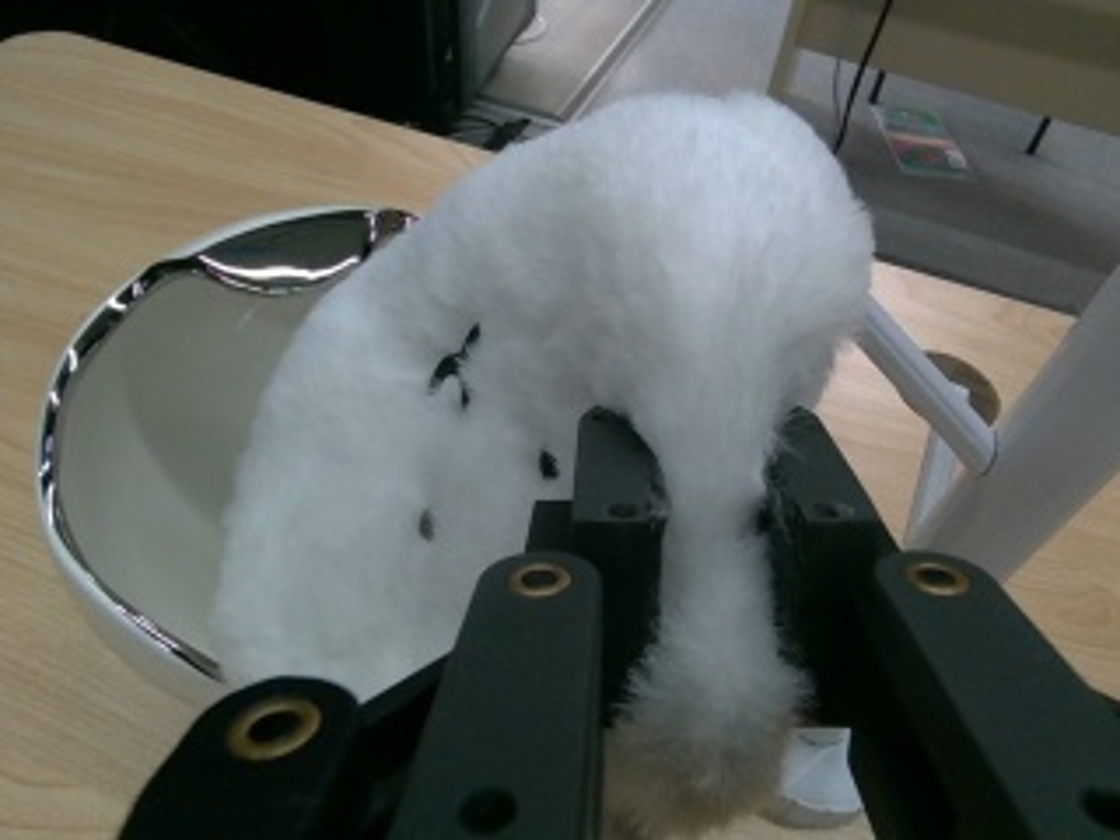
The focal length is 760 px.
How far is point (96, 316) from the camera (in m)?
0.16
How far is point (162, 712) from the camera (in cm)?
21.9
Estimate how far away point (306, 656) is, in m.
0.13
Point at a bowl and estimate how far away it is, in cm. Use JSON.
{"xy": [166, 362], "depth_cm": 18.1}
